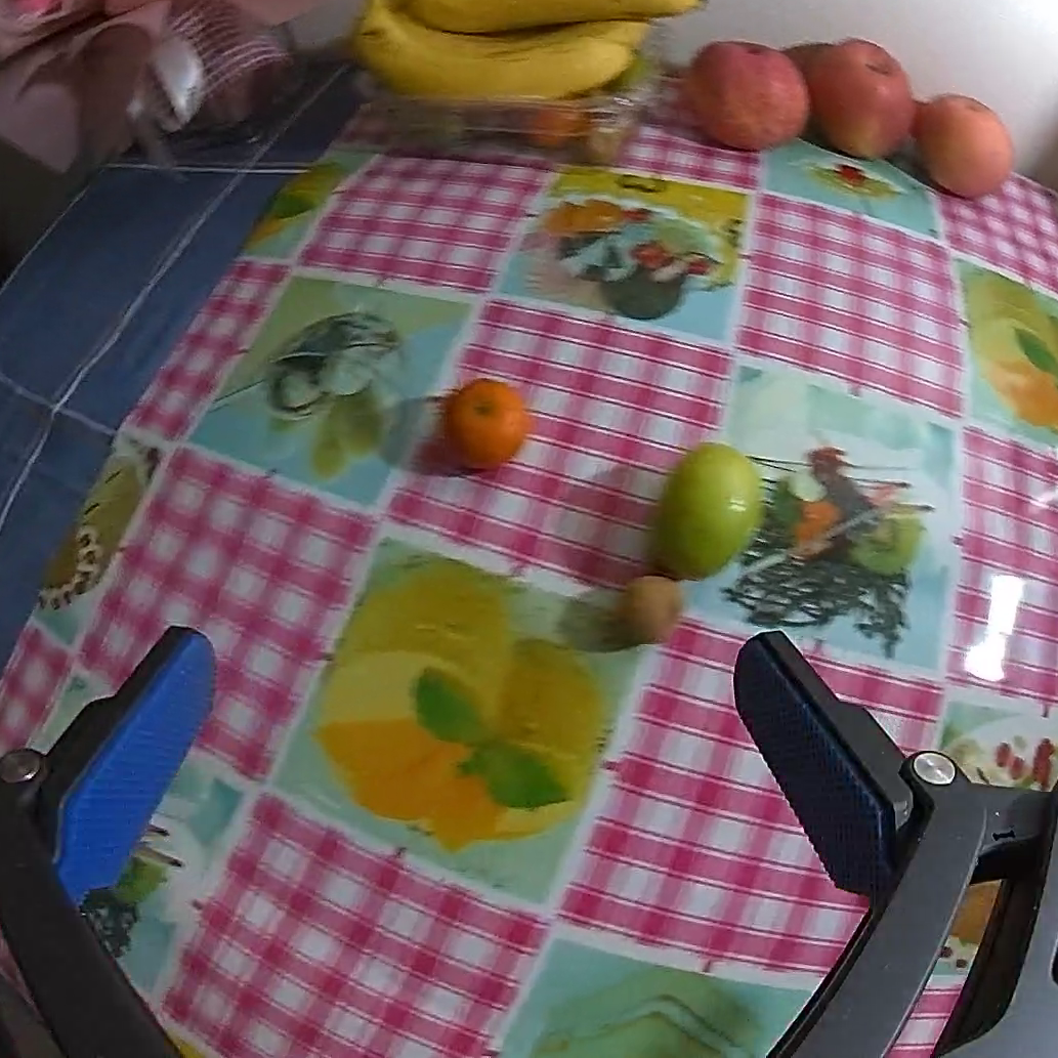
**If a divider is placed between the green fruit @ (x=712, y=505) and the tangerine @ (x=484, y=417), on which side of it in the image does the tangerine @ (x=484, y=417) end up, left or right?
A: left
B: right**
A: left

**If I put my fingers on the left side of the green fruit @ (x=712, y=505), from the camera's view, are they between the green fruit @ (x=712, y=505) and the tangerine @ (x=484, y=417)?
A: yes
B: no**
A: yes

